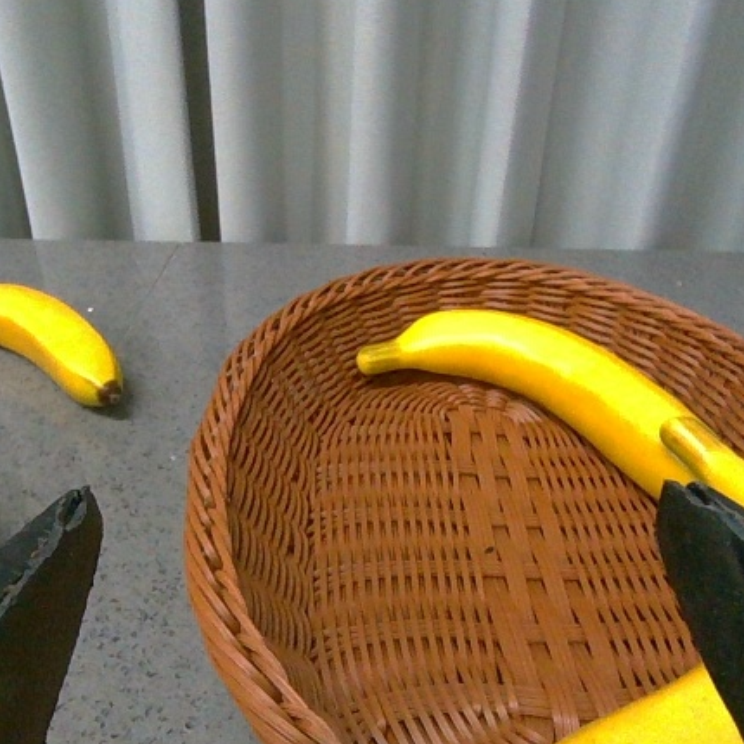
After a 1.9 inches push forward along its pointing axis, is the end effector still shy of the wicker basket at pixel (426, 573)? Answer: Yes.
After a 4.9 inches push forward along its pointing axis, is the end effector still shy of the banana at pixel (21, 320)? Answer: Yes.
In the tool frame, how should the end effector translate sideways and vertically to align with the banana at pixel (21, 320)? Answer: In gripper coordinates, pointing the fingers straight at the banana at pixel (21, 320) calls for a shift of 0.18 metres left and 0.13 metres down.
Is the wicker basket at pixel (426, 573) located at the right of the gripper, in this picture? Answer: Yes.
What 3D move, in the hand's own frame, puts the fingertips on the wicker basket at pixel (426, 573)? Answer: Move the gripper 0.04 metres right, 0.15 metres down and 0.12 metres forward.
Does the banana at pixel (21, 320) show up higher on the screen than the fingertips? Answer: Yes.
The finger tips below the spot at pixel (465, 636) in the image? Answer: No.
